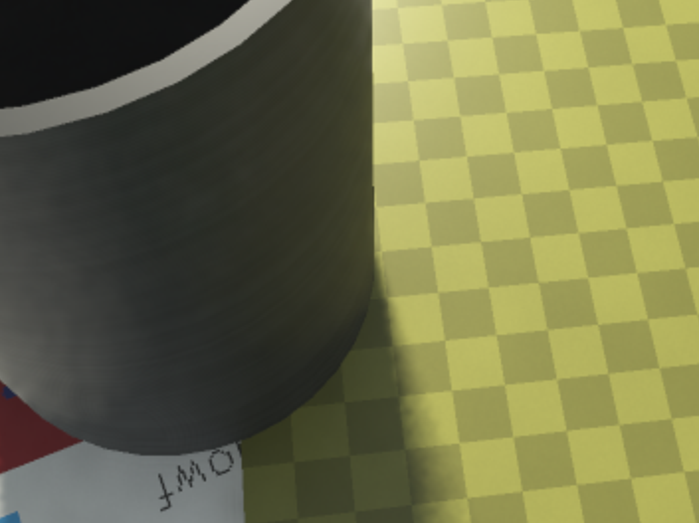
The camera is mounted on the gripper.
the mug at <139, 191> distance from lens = 105 millimeters
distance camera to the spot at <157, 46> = 203 millimeters
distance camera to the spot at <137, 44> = 202 millimeters
